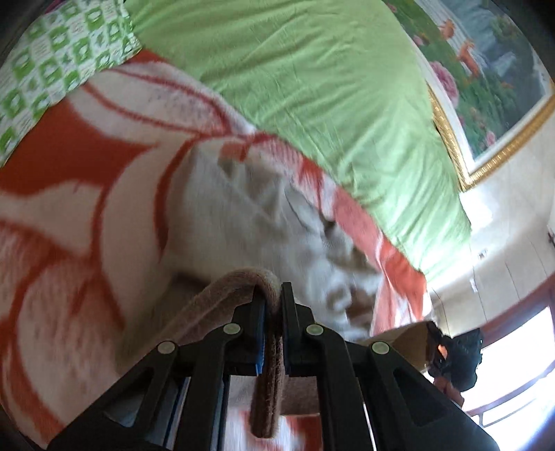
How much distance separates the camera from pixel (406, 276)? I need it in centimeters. Somewhere near 69.5 cm.
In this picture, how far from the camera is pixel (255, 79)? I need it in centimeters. Maybe 30.2 cm.
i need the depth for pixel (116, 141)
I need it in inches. Depth: 8.5 in.
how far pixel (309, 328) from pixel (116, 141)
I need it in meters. Approximately 0.313 m.
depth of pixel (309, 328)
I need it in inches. Close to 3.0 in.
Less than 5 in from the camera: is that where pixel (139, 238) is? no
